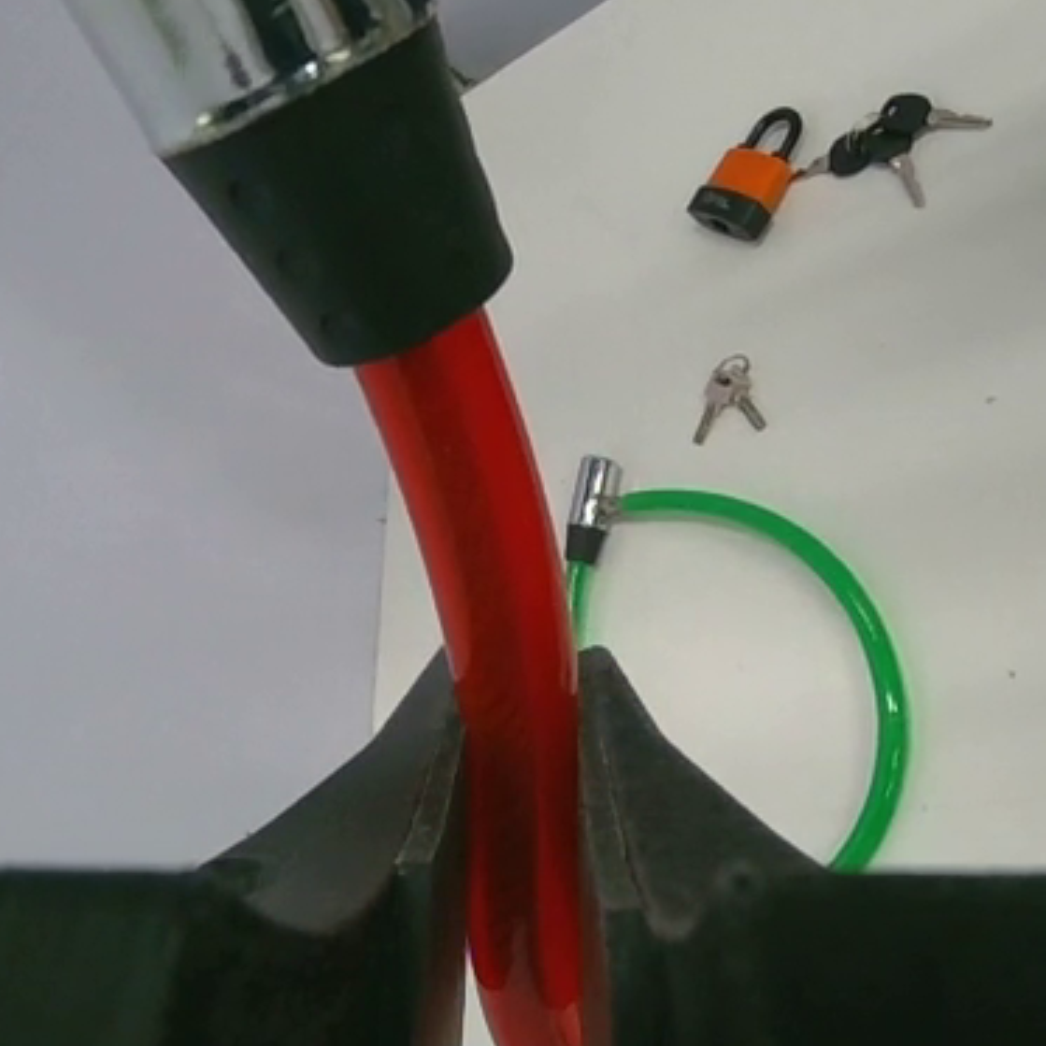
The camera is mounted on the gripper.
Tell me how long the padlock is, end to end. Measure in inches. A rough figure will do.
3
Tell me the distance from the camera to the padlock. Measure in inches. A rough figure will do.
23
